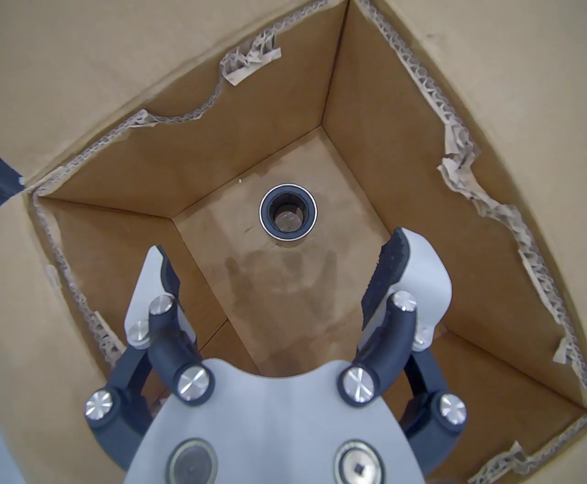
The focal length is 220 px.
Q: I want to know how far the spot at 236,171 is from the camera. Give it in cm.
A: 24.8 cm.
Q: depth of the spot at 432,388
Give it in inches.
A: 2.6 in.
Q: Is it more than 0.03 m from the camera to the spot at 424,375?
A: Yes.
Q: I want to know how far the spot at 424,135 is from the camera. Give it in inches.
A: 4.9 in.
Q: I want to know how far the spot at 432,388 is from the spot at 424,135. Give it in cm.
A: 13.0 cm.
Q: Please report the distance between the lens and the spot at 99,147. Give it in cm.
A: 11.9 cm.
